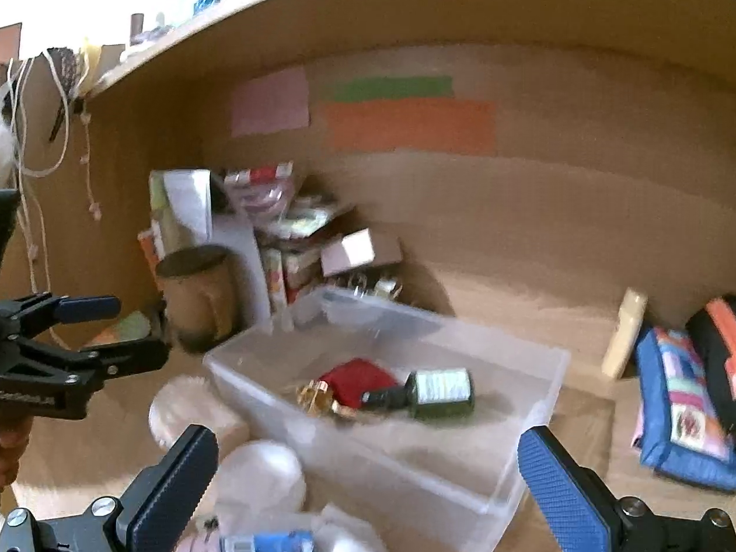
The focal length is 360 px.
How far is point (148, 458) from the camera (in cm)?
27.2
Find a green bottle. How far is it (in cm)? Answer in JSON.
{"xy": [445, 393], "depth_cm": 28.4}
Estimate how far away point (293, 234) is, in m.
0.376
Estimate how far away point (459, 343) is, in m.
0.319
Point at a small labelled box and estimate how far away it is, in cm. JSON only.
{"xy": [370, 247], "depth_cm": 38.5}
